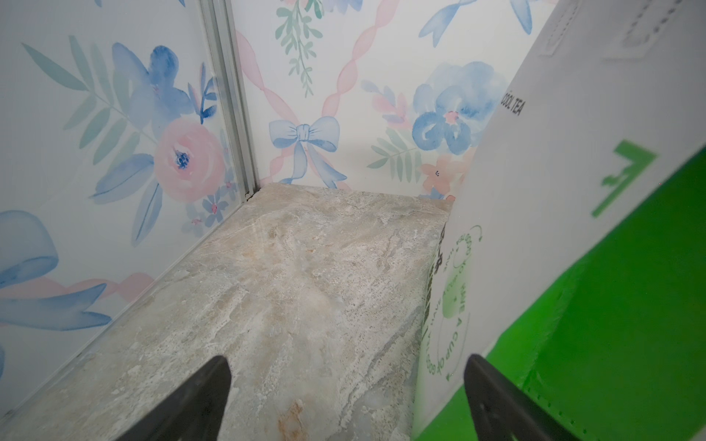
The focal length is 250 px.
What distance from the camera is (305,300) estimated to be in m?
0.269

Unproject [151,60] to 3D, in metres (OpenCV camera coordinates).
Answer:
(-0.244, -0.192, 0.307)

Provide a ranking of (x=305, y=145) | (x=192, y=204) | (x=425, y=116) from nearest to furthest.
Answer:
(x=192, y=204), (x=425, y=116), (x=305, y=145)

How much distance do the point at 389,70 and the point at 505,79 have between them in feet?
0.595

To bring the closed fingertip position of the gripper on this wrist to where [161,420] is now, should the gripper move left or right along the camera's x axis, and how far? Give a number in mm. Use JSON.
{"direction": "left", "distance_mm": 49}

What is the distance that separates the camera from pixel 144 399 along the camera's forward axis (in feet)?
0.630

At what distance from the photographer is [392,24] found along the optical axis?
37.7cm

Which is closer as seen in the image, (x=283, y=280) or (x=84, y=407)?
(x=84, y=407)

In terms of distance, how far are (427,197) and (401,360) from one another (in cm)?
34.3

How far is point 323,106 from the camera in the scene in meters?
0.448

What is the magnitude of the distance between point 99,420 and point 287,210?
0.303 metres

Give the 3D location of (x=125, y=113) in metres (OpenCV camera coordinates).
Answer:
(-0.254, -0.120, 0.283)

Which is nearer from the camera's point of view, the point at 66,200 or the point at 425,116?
the point at 66,200

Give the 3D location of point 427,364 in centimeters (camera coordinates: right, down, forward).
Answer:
(5.5, 9.1, 17.1)

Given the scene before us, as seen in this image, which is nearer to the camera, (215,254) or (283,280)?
(283,280)

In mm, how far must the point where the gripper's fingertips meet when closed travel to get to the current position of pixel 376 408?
124

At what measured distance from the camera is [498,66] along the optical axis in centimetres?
38.1

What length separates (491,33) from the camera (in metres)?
0.365

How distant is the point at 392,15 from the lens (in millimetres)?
372

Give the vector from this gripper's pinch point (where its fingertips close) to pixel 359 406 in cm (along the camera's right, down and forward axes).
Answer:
(0.9, 7.9, 9.3)

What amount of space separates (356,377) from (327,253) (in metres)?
0.159

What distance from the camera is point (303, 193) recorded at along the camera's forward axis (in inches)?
19.03

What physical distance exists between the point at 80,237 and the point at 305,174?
13.41 inches

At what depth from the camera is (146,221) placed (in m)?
0.321

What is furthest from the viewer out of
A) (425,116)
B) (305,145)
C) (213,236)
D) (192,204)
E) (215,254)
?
(305,145)

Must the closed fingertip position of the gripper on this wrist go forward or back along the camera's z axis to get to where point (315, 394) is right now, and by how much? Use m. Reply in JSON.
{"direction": "forward", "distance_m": 0.100}

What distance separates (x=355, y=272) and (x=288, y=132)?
1.017 ft
